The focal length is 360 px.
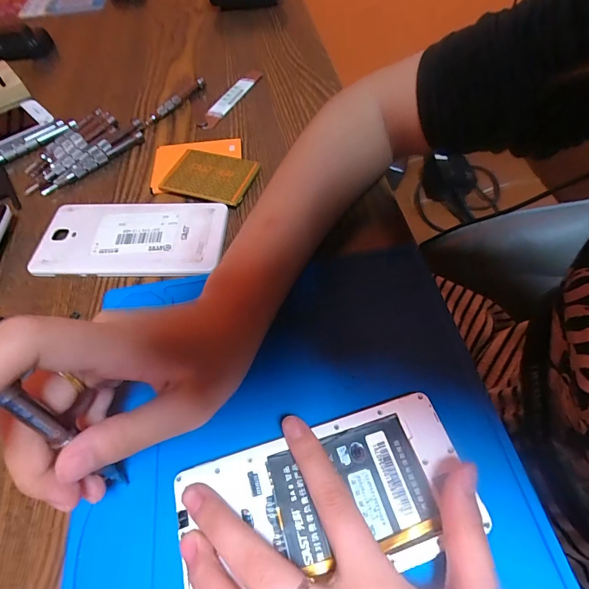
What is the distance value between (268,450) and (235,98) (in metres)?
0.37

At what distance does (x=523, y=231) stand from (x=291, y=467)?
472 millimetres

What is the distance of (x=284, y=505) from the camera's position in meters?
0.18

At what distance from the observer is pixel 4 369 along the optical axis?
10.6cm

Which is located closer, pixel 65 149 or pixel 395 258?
pixel 395 258

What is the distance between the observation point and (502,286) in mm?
517

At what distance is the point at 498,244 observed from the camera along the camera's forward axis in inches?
20.07

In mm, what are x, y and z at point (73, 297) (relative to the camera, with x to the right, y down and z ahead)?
(-160, 2, 262)

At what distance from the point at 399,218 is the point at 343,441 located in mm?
176

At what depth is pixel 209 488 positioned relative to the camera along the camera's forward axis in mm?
177

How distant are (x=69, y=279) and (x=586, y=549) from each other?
48.2 centimetres

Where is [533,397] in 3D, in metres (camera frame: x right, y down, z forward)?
(0.227, 0.098, 0.344)

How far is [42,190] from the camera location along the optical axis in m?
0.32

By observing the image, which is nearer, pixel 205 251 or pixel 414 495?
pixel 414 495

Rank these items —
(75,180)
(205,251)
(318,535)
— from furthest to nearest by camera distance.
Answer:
1. (75,180)
2. (205,251)
3. (318,535)

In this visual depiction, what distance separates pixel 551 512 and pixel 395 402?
10.28 inches

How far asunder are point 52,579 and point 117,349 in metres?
0.13

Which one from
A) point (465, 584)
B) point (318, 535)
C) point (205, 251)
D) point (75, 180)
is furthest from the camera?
point (75, 180)

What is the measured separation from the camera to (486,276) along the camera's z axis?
0.52 metres

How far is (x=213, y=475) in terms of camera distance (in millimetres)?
183

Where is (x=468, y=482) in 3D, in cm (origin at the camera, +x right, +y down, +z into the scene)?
(7.8, 8.4, 16.3)

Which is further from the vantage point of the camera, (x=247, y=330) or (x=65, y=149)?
(x=65, y=149)

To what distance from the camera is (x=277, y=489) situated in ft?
0.60
